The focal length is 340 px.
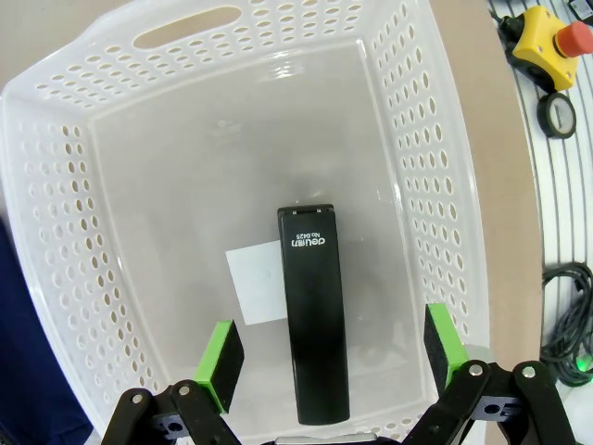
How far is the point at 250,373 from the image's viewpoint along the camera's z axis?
21.5 centimetres

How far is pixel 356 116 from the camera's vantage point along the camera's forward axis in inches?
7.49

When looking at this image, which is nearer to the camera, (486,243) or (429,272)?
(429,272)

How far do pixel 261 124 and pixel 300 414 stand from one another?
16.6 cm

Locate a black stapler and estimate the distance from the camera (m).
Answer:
[314,316], 0.161 m

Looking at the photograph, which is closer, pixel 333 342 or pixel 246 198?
pixel 333 342

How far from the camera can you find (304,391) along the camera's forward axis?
0.530 feet

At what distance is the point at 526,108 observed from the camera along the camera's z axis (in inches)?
12.56

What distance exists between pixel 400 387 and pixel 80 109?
289mm

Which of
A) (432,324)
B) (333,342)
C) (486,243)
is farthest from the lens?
(486,243)

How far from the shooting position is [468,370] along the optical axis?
3.30 inches

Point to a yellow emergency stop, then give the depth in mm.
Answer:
[548,35], 250 mm

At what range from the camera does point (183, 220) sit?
0.653ft

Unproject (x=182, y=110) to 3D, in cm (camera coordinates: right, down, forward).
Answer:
(-7.1, -7.1, 18.8)

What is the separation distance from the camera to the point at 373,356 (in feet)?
0.70

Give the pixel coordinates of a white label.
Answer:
(252, 283)

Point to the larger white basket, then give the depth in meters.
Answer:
[56, 233], 0.151 meters

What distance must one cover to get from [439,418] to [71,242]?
7.63 inches

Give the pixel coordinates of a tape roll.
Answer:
[558, 113]

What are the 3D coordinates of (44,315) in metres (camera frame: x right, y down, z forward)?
(-0.130, 0.045, 0.132)

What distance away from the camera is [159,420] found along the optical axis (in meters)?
0.09

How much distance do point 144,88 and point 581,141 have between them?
494 mm
